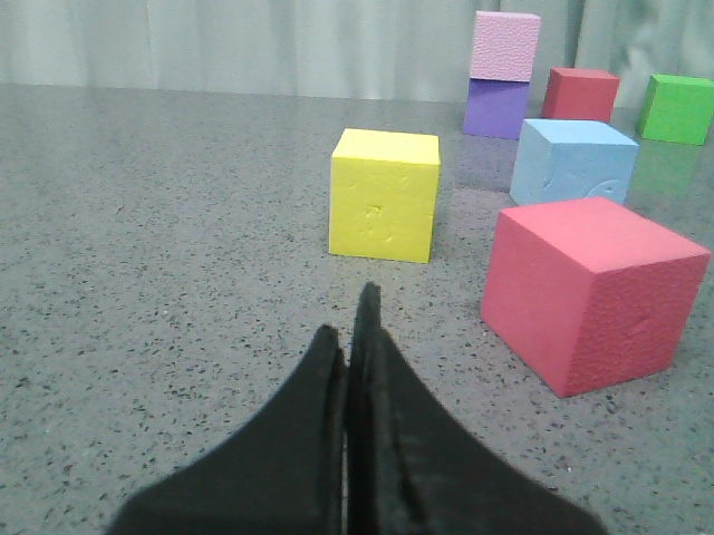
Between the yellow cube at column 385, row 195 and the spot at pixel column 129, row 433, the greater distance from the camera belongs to the yellow cube at column 385, row 195.
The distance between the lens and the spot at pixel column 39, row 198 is 15.0 inches.
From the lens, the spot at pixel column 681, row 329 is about 9.2 inches away.
